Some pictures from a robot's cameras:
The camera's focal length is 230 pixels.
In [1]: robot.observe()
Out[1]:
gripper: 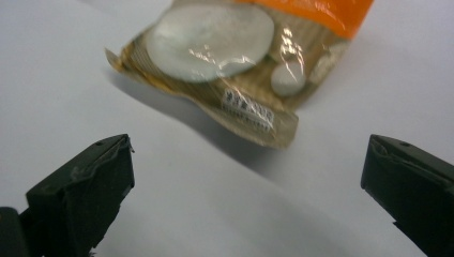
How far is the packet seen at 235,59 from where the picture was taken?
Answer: 0.146 metres.
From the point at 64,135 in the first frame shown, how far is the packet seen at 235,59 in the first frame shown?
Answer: 0.127 metres.
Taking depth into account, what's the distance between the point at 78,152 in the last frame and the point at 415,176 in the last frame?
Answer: 0.172 metres.
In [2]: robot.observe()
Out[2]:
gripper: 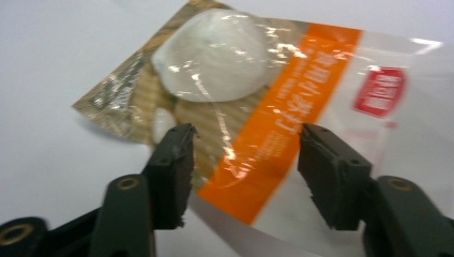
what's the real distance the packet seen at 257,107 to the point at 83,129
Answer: 0.127 metres.
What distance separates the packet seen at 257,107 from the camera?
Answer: 0.149 metres.
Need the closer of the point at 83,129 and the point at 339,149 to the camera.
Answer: The point at 339,149.
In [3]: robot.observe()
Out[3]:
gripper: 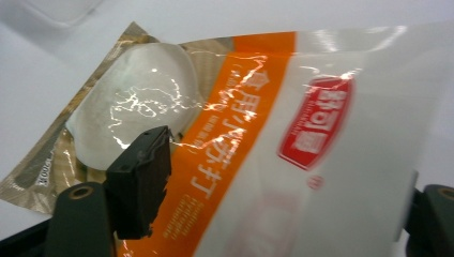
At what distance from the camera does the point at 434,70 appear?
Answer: 0.135 metres.
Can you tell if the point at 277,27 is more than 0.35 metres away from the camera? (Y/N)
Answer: N.
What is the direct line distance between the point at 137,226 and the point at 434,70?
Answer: 0.175 metres.
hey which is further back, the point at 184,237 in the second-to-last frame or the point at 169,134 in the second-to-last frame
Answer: The point at 184,237 in the second-to-last frame.
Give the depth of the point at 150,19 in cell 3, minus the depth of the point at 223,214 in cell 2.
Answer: 0.065 metres.
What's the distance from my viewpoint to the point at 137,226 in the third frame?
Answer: 0.070 metres.
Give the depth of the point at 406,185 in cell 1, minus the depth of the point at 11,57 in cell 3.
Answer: -0.169 metres.
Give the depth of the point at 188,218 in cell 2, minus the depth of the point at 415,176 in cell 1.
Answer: 0.082 metres.
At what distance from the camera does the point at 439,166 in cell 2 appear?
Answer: 0.164 metres.
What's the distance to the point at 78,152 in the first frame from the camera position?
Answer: 0.151 metres.
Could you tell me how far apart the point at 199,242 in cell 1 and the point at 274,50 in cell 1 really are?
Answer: 0.123 metres.
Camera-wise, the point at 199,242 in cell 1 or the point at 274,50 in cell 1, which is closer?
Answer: The point at 199,242 in cell 1.
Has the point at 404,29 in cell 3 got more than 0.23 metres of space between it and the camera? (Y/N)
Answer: N.
